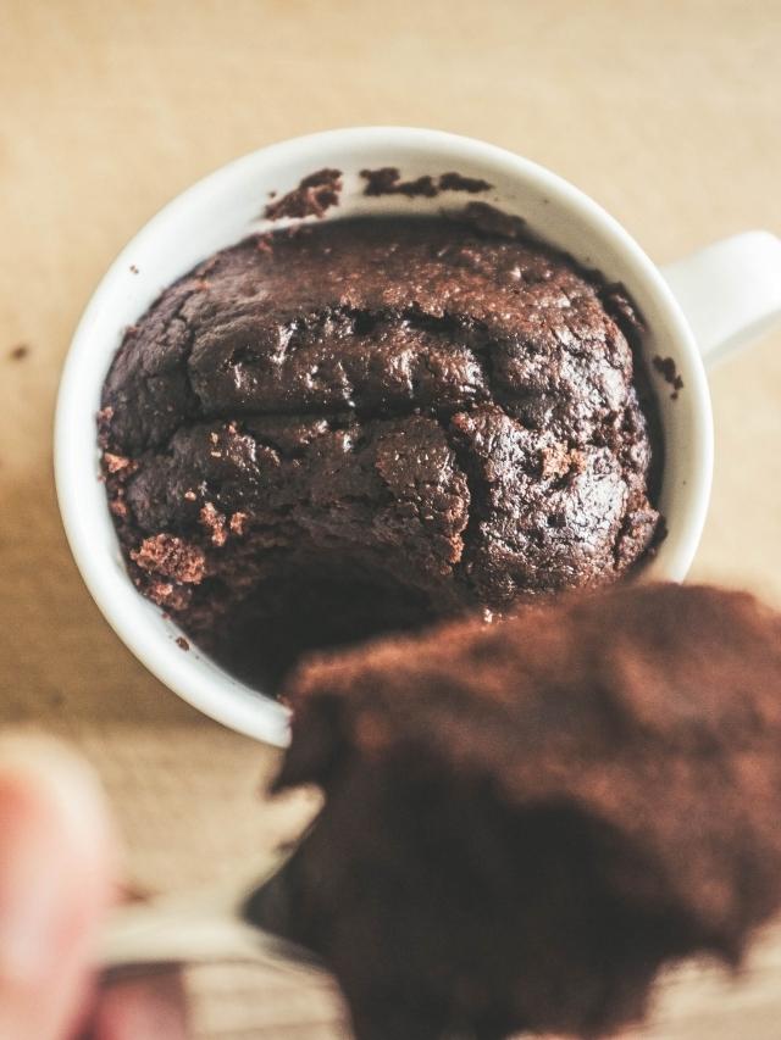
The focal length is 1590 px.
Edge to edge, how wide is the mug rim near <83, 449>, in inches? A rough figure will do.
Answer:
3 in.
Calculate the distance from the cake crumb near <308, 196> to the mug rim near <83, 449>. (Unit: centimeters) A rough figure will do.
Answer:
4 cm.
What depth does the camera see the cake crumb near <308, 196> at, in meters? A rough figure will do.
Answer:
0.21 m.
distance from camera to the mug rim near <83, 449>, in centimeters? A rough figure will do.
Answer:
20 cm.
